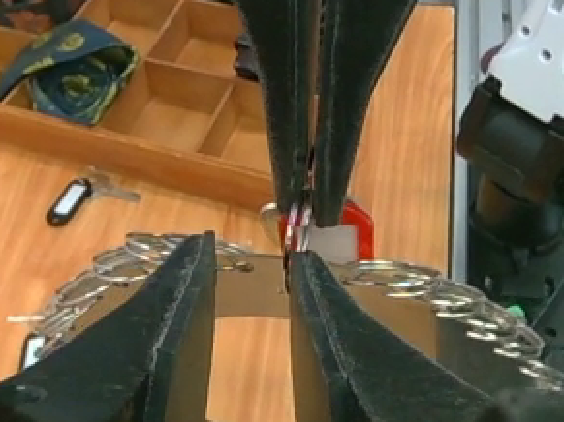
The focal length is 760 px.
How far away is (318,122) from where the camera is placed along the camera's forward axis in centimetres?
14.3

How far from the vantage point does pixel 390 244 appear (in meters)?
0.57

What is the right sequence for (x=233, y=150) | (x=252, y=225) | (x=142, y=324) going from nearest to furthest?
(x=142, y=324), (x=252, y=225), (x=233, y=150)

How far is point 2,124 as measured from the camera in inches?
24.11

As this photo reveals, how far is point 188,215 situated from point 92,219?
0.08 meters

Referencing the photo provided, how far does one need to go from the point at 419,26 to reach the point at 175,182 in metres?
0.29

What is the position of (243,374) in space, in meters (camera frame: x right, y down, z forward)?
(-0.026, 0.109, 0.512)

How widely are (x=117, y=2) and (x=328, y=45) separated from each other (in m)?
0.61

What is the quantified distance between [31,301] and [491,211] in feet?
1.10

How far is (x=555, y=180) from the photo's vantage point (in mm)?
454

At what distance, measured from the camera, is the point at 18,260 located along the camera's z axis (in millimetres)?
570

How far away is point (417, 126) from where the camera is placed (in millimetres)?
637

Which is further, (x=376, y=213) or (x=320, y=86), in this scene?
(x=376, y=213)

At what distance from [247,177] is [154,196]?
3.52 inches

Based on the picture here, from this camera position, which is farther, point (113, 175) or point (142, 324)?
point (113, 175)

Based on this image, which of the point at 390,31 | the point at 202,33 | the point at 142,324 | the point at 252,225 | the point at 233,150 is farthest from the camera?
the point at 202,33

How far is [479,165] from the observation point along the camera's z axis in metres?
0.48

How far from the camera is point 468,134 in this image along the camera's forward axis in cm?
47.5

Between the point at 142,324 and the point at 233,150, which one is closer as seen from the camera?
the point at 142,324

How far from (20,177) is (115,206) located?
90 mm

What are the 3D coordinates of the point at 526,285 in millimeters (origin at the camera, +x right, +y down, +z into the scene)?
(168, 51, 534)

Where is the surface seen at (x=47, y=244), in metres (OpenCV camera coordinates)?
(-0.181, 0.026, 0.578)

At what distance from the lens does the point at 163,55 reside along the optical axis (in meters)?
0.66
